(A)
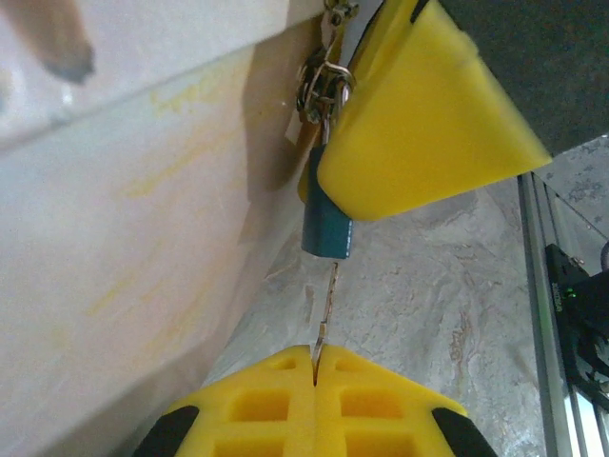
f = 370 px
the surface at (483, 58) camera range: 6 cm.
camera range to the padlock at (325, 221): 8 cm.
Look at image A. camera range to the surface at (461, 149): 7 cm.
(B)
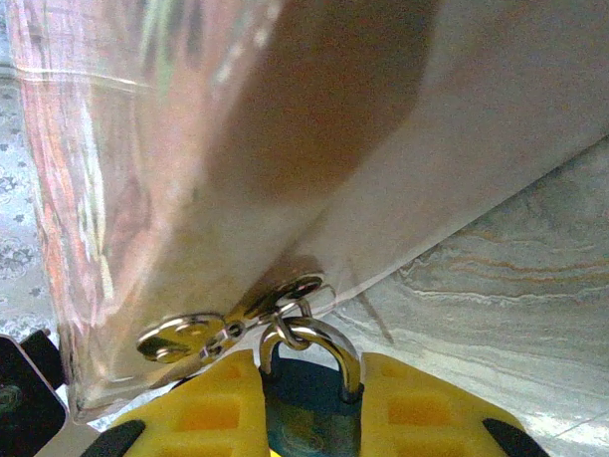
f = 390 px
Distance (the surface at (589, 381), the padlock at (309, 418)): 7 cm.
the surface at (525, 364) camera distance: 10 cm.
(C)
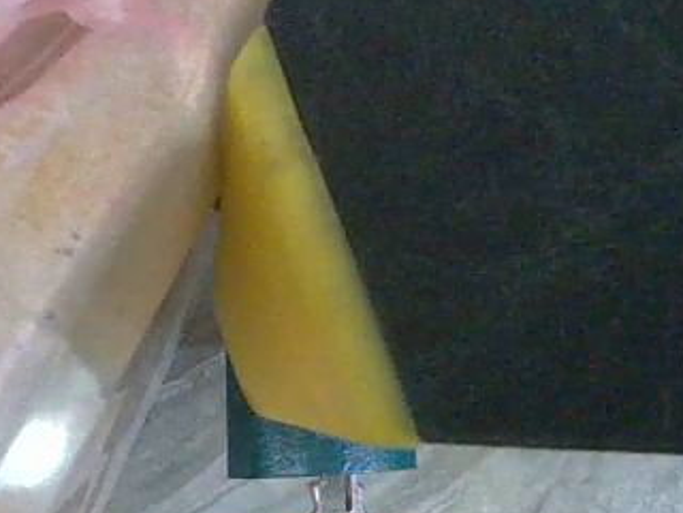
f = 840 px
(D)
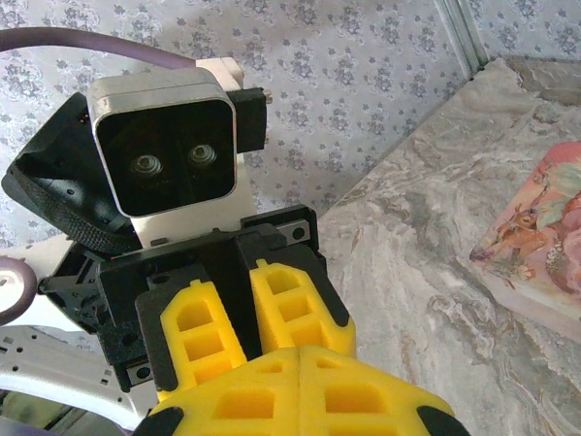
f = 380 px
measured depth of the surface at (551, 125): 54 cm.
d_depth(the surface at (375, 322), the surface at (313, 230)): 33 cm.
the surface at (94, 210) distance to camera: 20 cm.
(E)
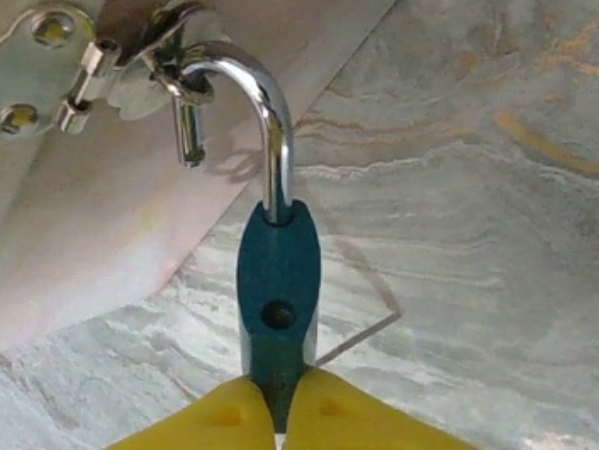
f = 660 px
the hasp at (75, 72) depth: 8 cm.
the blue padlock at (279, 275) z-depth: 9 cm.
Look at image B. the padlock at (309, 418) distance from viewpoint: 8 cm.
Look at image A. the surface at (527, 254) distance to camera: 42 cm.
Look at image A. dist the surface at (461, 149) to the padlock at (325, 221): 3 cm.
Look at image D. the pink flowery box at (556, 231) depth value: 35 cm.
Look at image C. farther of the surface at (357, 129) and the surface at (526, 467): The surface at (526, 467).
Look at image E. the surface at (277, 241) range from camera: 9 cm.
